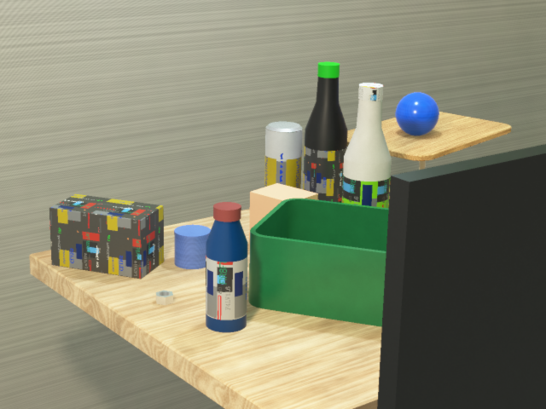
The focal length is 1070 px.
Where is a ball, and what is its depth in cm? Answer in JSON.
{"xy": [417, 113], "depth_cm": 153.8}
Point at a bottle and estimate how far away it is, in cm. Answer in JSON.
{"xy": [325, 138], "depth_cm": 147.0}
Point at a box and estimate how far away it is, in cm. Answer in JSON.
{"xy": [107, 235], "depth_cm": 131.2}
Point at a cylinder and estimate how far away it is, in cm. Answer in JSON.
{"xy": [190, 246], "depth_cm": 134.1}
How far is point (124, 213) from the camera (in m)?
1.314
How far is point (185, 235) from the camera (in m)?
1.339
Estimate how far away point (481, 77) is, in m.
2.359
